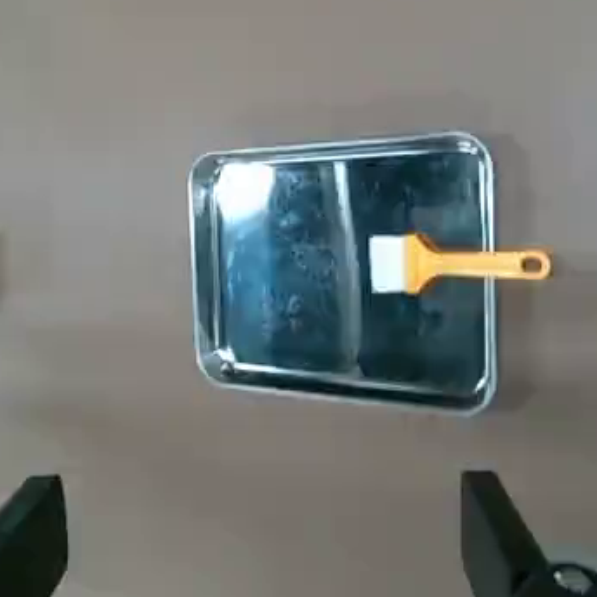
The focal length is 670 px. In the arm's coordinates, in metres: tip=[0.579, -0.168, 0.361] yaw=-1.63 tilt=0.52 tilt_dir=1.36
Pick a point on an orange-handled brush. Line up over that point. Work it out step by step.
Orange-handled brush: pixel (405, 262)
Going straight down, the gripper lands at: (552, 297)
Gap right in the image ≈ -0.105 m
Gap up in the image ≈ 0.022 m
Image right, in the arm's axes = (cos(yaw), sin(yaw)) = (cos(-1.63), sin(-1.63)) = (-0.059, -0.998)
Image up, in the arm's axes = (-sin(yaw), cos(yaw)) = (0.998, -0.059)
Move = gap right * image right + gap up * image up = -0.105 * (-0.059, -0.998) + 0.022 * (0.998, -0.059) = (0.028, 0.103) m
New position = tip + move = (0.579, -0.168) + (0.028, 0.103) = (0.607, -0.065) m
Length of the move = sqrt(0.028^2 + 0.103^2) = 0.107 m
Lined up to begin with (within 0.02 m)? 0.107 >= 0.02, so no
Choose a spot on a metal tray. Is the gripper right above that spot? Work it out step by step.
Metal tray: pixel (290, 316)
Going straight down, the gripper lands at: (552, 297)
Gap right in the image ≈ -0.211 m
Gap up in the image ≈ -0.028 m
Image right, in the arm's axes = (cos(yaw), sin(yaw)) = (cos(-1.63), sin(-1.63)) = (-0.059, -0.998)
Image up, in the arm's axes = (-sin(yaw), cos(yaw)) = (0.998, -0.059)
Move = gap right * image right + gap up * image up = -0.211 * (-0.059, -0.998) + (-0.028) * (0.998, -0.059) = (-0.015, 0.212) m
New position = tip + move = (0.579, -0.168) + (-0.015, 0.212) = (0.564, 0.044) m
Length of the move = sqrt((-0.015)^2 + 0.212^2) = 0.213 m
Lined up (within 0.02 m)? 0.213 >= 0.02, so no
